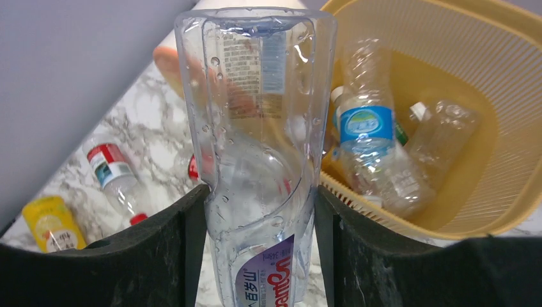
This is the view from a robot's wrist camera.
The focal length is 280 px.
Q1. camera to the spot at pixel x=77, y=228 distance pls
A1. Maybe 542 mm.

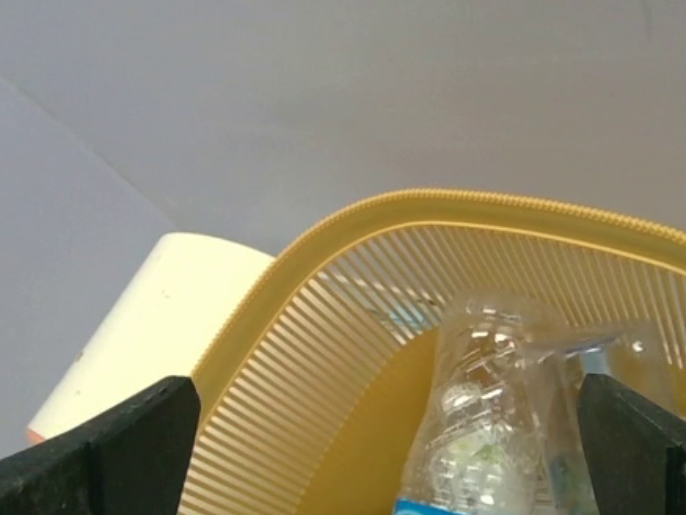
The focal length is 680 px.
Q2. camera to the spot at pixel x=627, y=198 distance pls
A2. Maybe 386 mm.

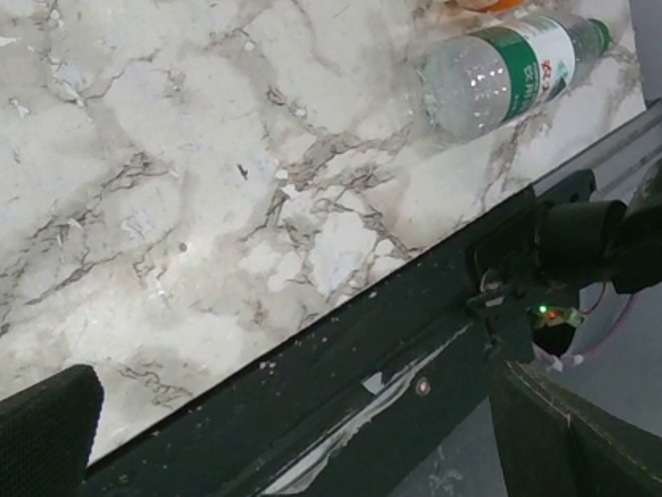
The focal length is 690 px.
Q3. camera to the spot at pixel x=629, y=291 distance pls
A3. Maybe 484 mm.

